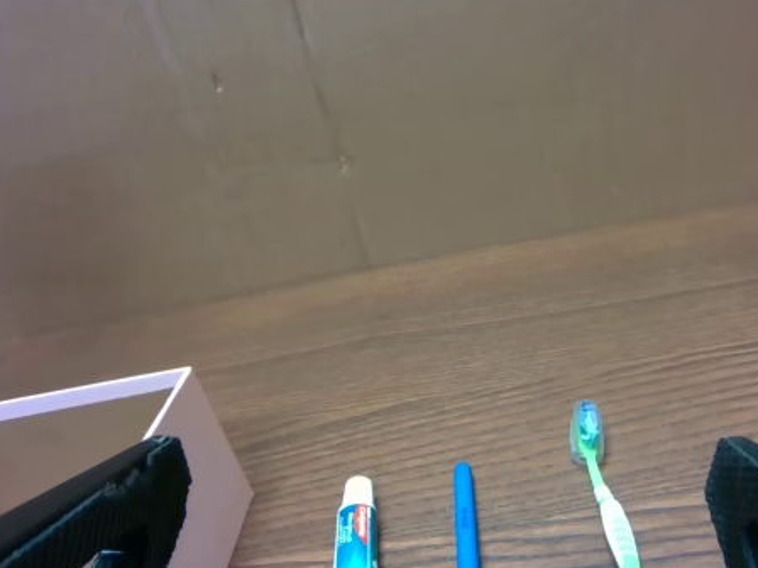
[request] As seen in this image, should the gripper go down or up to get clear of the toothpaste tube seen at (356,518)?
[reply] up
[request] Judging by the photo, is the toothpaste tube seen at (356,518) left of the gripper fingertips or right of them?
[reply] left
[request] gripper needs to avoid the green toothbrush seen at (586,430) — move left or right?
[reply] left
[request] Would a 85 mm advance along the gripper axis leave the fingertips short of the level of the green toothbrush seen at (586,430)? Return a boolean.
[reply] true
